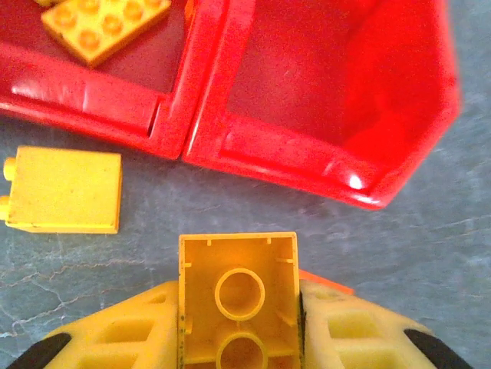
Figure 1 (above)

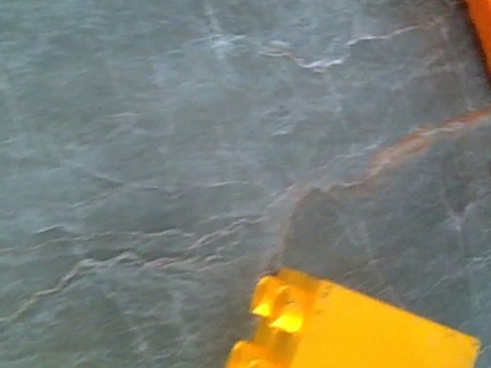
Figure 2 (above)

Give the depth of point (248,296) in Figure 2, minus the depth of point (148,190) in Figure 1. -1.3 inches.
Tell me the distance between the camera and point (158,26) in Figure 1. Approximately 7.2 inches.
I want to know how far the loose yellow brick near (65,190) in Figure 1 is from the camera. Approximately 4.7 inches.
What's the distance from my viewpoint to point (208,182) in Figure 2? Approximately 5.1 inches.
